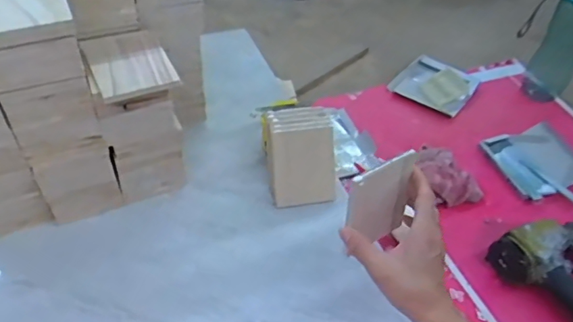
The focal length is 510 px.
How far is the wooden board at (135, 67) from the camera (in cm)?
60.6
